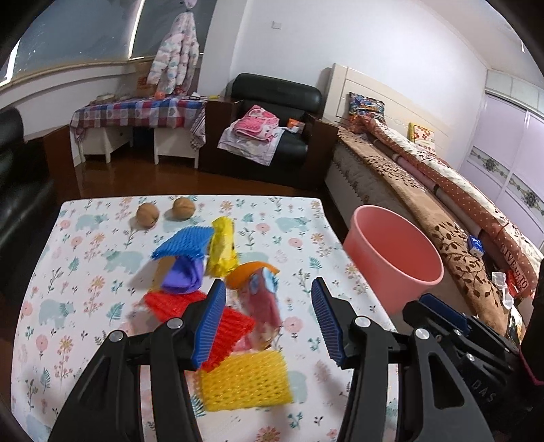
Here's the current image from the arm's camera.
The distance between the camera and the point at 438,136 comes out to 1.722 meters.
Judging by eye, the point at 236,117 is 1.392 meters from the camera.
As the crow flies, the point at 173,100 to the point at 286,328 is 1.529 meters.
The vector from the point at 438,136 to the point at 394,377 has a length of 2.759 meters.
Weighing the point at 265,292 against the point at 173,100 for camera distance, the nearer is the point at 265,292.
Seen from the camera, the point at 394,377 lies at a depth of 0.168 meters.
